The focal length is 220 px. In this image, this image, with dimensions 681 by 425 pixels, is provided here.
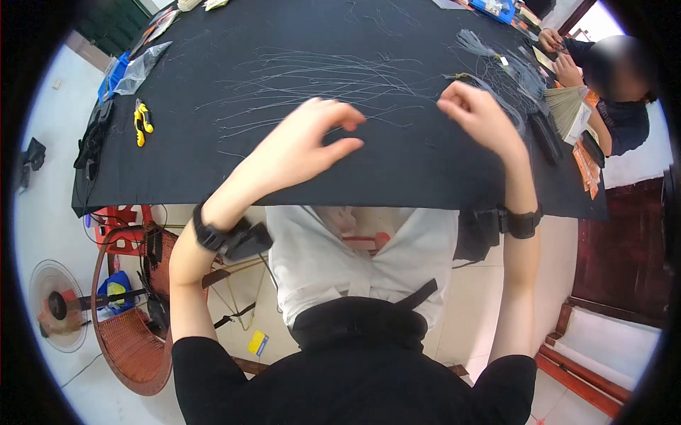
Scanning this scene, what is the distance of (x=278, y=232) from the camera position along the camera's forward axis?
0.485 m

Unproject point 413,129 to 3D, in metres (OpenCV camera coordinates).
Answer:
(0.097, -0.131, 0.290)

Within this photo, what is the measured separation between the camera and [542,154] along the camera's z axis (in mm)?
275

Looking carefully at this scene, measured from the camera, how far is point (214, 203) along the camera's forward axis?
182 mm

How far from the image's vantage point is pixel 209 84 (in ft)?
1.009

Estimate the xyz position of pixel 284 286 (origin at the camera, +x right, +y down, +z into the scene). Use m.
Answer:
(-0.138, 0.150, 0.452)

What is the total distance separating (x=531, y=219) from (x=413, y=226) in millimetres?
312

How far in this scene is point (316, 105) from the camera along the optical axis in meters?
0.192

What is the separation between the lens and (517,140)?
0.185 meters

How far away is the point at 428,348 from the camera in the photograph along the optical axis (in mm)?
933

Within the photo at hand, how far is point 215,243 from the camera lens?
19.9cm

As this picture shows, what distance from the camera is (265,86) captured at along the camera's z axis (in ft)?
0.984

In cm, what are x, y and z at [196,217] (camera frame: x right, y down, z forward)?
(-15.4, -0.2, 18.5)
